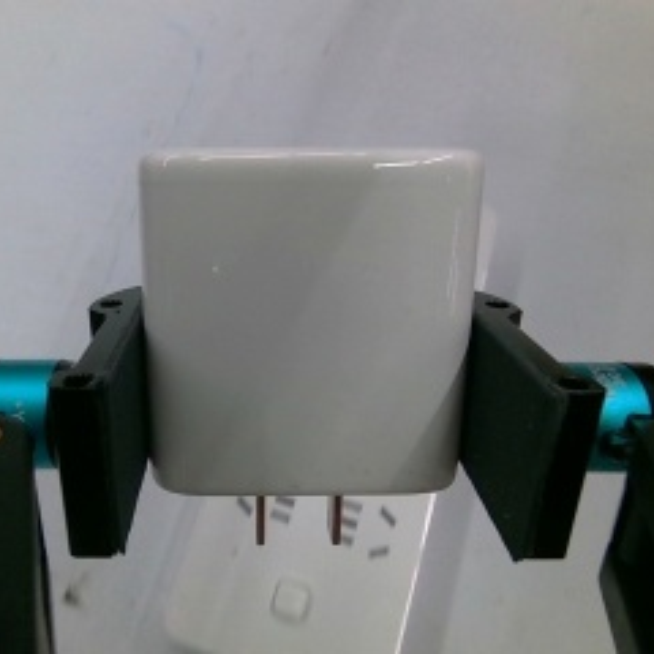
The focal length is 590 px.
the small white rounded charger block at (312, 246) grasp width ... 5 cm.
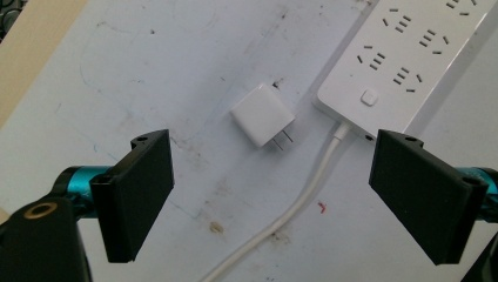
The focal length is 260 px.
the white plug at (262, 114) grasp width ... 5 cm.
